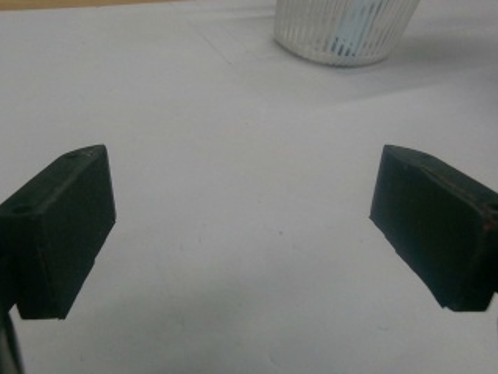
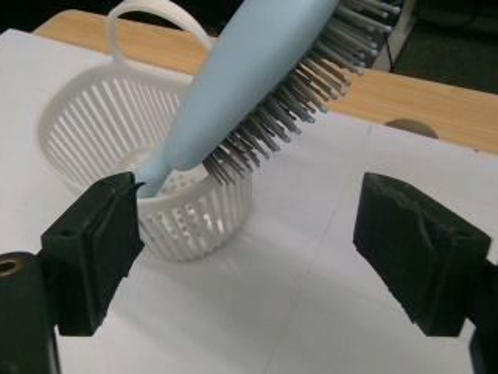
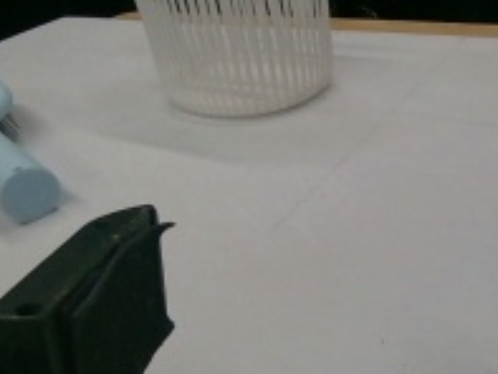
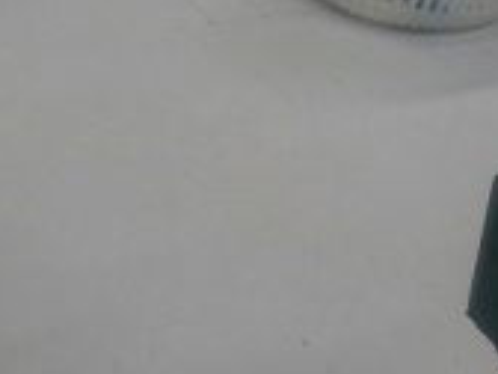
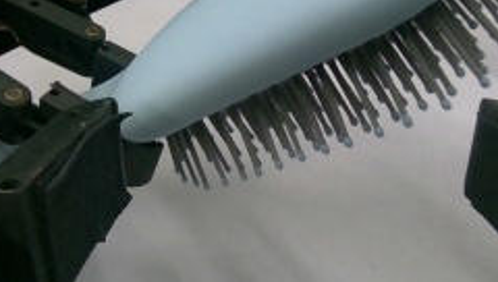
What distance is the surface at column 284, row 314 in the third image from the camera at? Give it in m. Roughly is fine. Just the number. 0.21
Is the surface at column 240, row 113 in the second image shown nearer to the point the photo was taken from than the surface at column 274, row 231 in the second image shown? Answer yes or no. Yes
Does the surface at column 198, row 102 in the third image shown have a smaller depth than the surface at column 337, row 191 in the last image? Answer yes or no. No
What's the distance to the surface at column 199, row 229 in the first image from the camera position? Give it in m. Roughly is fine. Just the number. 0.17
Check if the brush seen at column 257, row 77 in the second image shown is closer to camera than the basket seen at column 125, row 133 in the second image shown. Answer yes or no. Yes
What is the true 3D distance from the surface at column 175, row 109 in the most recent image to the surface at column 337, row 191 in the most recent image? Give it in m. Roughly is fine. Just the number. 0.12
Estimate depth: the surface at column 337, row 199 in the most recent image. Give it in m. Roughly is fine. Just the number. 0.20
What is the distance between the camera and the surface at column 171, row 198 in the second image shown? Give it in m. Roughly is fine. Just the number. 0.16
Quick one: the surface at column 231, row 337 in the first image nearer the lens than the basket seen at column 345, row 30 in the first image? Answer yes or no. Yes
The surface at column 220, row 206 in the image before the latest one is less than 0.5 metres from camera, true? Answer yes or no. Yes
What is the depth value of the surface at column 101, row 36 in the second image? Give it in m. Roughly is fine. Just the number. 0.47
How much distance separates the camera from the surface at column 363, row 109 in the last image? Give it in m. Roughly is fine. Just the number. 0.11
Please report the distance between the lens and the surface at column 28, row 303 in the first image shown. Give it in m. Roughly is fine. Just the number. 0.07
